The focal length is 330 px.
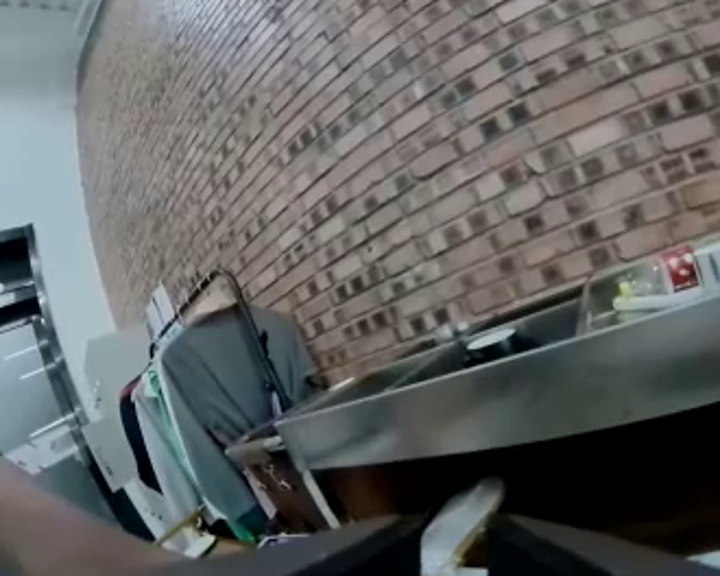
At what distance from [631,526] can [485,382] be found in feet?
0.986

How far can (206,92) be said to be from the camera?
1325 mm

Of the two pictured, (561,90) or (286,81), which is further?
(286,81)

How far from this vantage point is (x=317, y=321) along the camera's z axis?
1.089 metres

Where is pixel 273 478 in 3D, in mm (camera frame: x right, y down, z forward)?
(-160, 312, 511)

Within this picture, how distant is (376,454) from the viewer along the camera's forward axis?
1.109 ft

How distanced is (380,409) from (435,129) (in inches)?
26.57

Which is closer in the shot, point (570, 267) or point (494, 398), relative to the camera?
point (494, 398)

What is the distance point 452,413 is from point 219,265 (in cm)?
133.3

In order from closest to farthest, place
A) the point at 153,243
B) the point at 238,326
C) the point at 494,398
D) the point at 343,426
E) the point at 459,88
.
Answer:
the point at 494,398 → the point at 343,426 → the point at 459,88 → the point at 238,326 → the point at 153,243

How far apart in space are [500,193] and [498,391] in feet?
1.848

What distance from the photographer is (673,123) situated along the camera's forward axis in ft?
1.440

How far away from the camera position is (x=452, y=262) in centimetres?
77.1

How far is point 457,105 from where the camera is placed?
711mm

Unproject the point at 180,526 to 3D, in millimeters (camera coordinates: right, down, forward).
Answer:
(-765, 872, 1072)

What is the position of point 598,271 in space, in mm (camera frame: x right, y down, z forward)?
(481, -52, 566)

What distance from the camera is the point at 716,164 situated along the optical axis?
0.395 m

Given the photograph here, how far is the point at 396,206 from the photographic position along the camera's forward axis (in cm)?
84.6

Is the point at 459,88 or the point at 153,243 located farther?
the point at 153,243

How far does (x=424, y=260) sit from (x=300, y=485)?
0.572 meters

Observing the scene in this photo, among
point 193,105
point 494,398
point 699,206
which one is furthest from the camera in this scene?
point 193,105

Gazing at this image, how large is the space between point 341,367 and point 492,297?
1.809 ft

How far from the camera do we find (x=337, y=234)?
3.212ft
